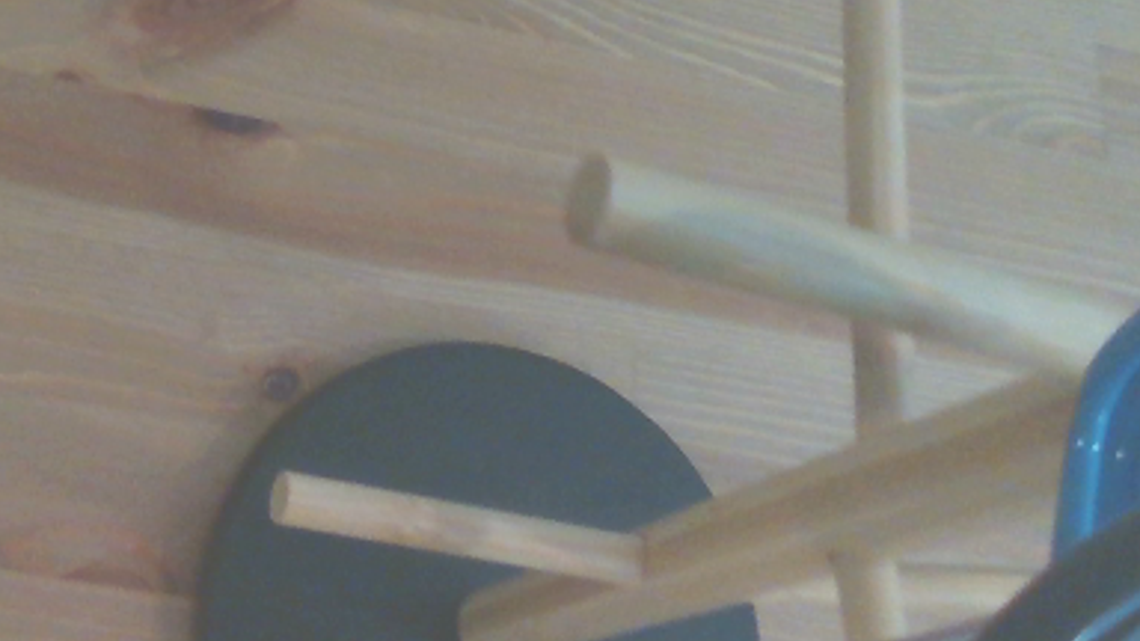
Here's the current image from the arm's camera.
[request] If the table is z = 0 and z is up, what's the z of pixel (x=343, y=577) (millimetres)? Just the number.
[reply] 16
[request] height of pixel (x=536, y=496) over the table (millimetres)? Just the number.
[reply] 17
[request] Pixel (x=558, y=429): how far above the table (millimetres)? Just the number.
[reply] 16
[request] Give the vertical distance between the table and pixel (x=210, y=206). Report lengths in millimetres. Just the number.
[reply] 0
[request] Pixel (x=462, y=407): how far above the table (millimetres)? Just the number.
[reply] 15
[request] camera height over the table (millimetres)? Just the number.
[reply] 483
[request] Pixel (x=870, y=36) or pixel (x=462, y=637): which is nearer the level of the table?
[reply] pixel (x=462, y=637)
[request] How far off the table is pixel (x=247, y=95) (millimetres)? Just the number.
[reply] 0
